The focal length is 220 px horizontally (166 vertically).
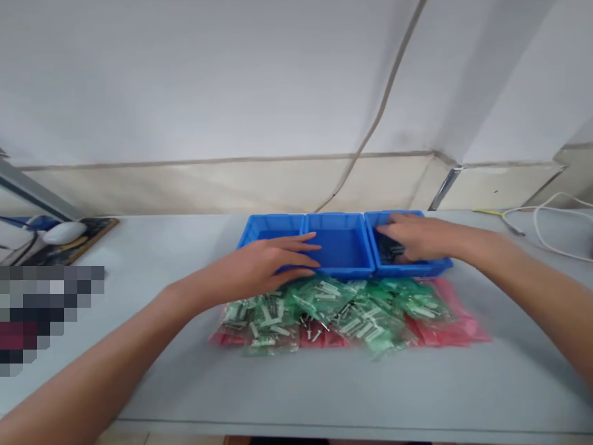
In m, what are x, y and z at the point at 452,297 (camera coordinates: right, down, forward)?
(0.209, 0.133, 0.273)

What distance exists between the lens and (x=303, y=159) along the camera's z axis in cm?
44.6

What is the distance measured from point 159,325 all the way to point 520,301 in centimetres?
33.1

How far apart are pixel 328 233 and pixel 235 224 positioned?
206 mm

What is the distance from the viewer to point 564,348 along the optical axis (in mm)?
173

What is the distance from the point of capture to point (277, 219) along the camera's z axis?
1.303ft

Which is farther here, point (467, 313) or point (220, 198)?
point (220, 198)

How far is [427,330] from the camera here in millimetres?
221

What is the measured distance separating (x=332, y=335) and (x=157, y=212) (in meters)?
0.556

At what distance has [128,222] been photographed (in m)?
0.486

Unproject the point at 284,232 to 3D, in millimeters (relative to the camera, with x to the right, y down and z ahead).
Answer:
(-21, 26, 423)

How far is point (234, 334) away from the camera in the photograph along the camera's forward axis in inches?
10.24

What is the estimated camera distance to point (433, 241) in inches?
9.11

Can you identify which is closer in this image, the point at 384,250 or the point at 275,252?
the point at 275,252

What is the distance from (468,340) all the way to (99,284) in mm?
530

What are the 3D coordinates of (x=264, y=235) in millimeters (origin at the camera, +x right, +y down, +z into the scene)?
(-60, 34, 429)

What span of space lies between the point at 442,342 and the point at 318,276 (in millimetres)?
164

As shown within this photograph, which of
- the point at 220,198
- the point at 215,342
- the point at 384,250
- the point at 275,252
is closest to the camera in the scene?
the point at 275,252

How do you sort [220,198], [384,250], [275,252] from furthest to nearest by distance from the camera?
[220,198], [384,250], [275,252]

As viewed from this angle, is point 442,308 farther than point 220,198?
No

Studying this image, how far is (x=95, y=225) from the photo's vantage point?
0.479 m

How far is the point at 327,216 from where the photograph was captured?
386 millimetres

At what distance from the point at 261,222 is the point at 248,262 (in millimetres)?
193
